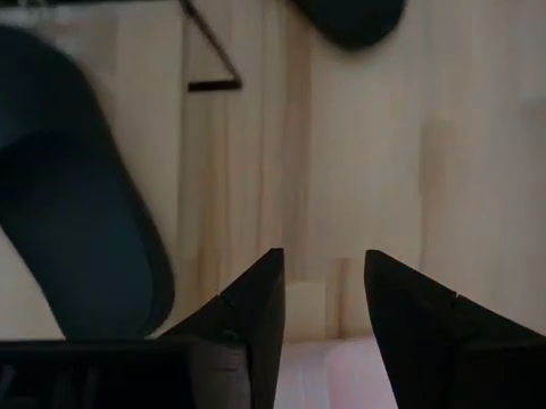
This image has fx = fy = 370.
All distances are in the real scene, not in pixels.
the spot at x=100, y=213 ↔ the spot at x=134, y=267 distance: 4.2 cm
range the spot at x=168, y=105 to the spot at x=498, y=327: 23.3 cm
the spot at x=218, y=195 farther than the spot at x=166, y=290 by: 14.6 cm
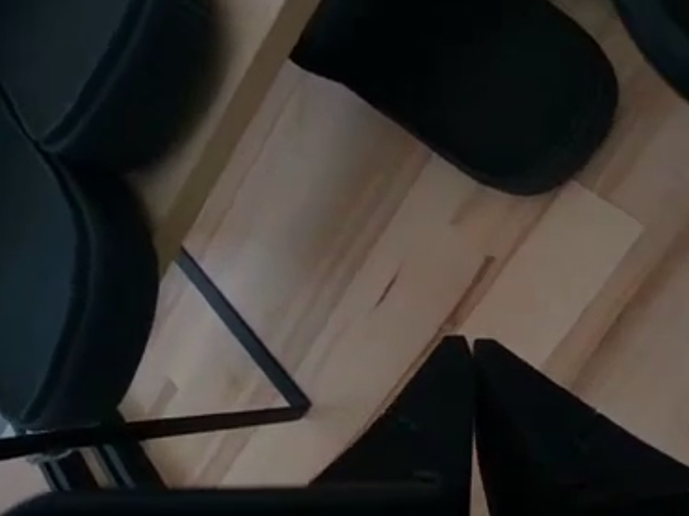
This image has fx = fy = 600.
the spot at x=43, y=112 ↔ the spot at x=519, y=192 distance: 18.8 cm
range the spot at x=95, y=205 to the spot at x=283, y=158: 19.6 cm
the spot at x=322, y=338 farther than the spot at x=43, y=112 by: 15.2 cm
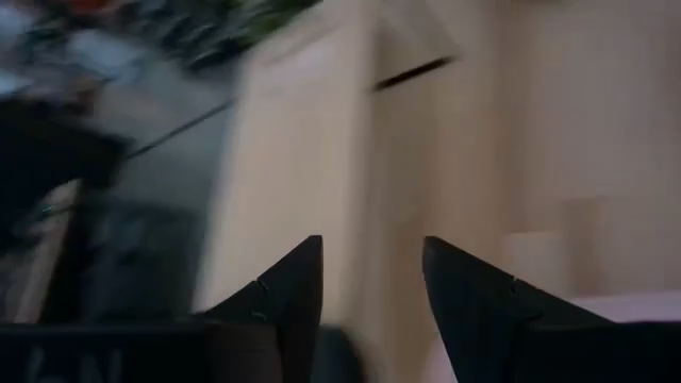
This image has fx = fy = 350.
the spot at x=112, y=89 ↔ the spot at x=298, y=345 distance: 385.2 cm
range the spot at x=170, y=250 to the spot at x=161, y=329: 285.7 cm
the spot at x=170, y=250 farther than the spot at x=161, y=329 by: 252.8 cm
